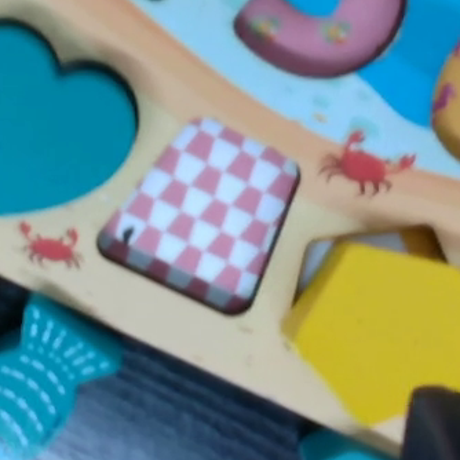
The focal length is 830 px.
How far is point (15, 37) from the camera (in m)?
0.15
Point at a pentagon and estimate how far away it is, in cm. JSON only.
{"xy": [382, 325], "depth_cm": 15.8}
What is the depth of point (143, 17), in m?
0.15
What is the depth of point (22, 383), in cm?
17.0
